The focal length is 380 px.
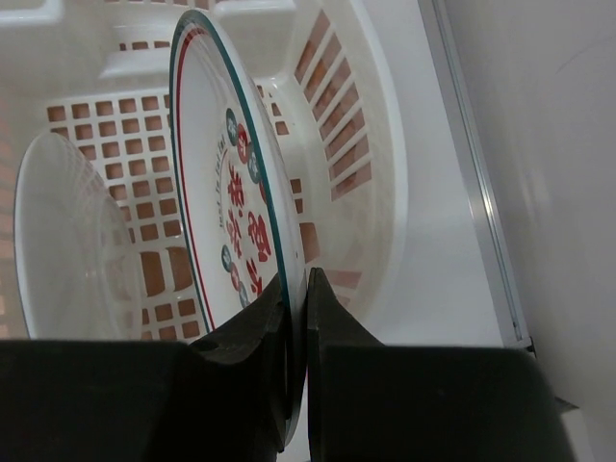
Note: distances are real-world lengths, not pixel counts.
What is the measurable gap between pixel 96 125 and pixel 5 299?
7.04 inches

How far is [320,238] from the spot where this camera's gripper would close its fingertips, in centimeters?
21.3

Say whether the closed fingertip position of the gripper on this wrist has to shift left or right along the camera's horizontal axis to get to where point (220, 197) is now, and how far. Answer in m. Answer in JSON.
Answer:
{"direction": "left", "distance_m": 0.051}

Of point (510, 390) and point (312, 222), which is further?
point (312, 222)

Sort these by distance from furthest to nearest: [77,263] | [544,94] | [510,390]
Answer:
1. [544,94]
2. [77,263]
3. [510,390]

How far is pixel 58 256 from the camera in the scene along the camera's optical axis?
186 mm

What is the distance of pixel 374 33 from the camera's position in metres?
0.273

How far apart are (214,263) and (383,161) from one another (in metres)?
0.141

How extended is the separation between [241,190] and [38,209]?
99 millimetres

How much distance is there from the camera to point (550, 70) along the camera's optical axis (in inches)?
15.97

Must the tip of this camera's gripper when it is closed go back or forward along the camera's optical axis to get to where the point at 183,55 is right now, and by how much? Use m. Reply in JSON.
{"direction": "forward", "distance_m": 0.040}

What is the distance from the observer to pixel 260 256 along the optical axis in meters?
0.181

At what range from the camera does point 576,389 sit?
45.4 cm

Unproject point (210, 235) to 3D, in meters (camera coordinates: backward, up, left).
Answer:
(-0.253, -0.005, 0.071)

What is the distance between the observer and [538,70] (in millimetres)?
419

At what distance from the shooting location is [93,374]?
0.105ft

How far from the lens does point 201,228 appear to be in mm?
260

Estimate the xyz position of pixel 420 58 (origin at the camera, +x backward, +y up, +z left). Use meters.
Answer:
(-0.471, 0.213, -0.130)

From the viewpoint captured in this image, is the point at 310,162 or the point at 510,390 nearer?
the point at 510,390

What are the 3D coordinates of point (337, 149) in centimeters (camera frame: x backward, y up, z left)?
(-36.0, 7.5, -2.0)

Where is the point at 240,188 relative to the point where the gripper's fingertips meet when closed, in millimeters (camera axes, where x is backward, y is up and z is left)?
(-38, 39, 32)

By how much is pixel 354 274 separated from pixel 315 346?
0.731ft

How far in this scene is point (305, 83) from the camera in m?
0.378

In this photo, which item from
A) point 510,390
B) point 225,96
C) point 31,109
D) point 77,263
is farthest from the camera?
point 31,109

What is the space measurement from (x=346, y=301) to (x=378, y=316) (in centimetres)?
4.1

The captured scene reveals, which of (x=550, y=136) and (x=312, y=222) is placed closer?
(x=312, y=222)

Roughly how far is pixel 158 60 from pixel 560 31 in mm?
409
